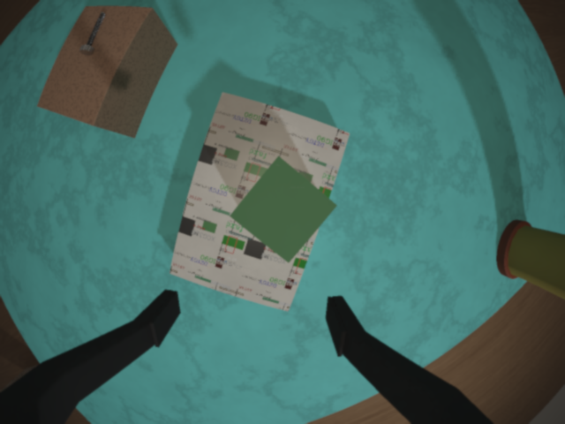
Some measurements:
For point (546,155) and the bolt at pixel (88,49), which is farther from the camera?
Point (546,155).
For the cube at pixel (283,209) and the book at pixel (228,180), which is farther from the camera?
The book.
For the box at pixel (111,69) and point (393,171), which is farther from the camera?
Point (393,171).
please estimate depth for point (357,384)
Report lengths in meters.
Around 0.286 meters.
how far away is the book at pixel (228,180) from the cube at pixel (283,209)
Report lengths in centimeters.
Around 7.4 centimeters.
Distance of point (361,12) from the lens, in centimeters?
Around 23.0 centimeters.
